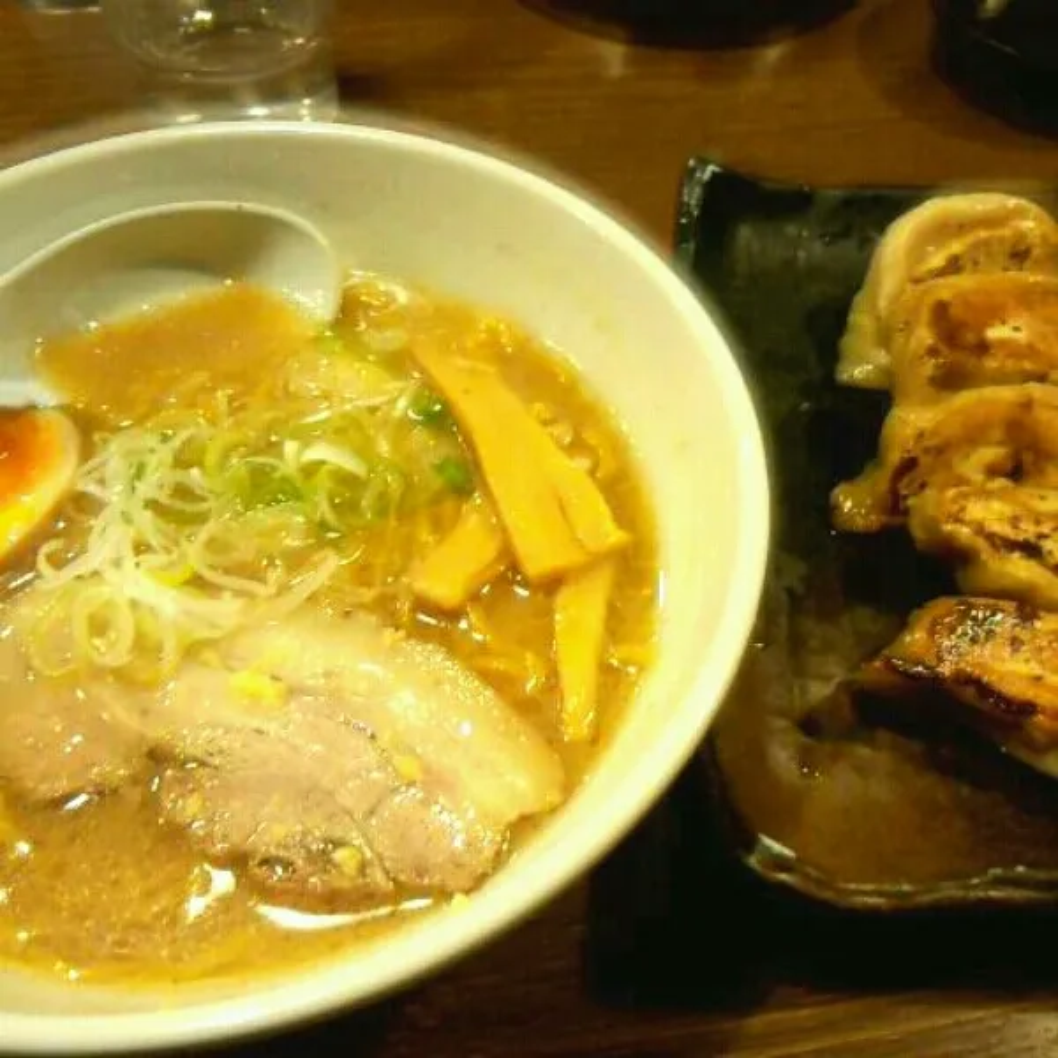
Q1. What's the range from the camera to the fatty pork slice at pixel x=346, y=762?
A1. 40.1 cm.

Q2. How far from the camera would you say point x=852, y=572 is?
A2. 51.9 cm.

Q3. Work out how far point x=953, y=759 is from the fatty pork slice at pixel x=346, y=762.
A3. 15.4 cm.

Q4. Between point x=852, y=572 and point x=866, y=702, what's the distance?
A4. 4.5 cm.

